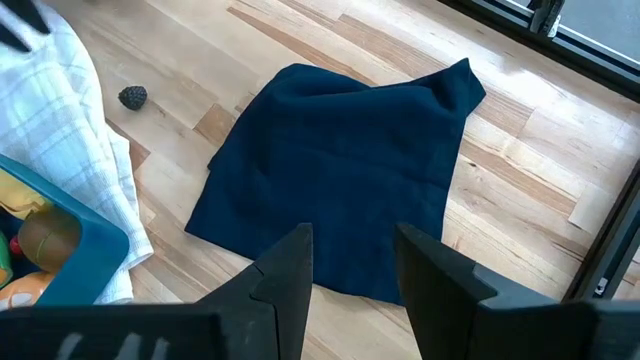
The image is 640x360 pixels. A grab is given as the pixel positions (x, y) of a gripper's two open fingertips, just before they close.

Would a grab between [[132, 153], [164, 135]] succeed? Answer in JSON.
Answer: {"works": false, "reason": "misses"}

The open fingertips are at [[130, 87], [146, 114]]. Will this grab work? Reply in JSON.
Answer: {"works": true}

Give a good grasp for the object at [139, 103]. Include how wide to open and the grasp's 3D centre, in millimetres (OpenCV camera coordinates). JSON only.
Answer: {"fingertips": [[123, 110], [153, 92]], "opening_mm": 38, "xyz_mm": [-203, -86, 348]}

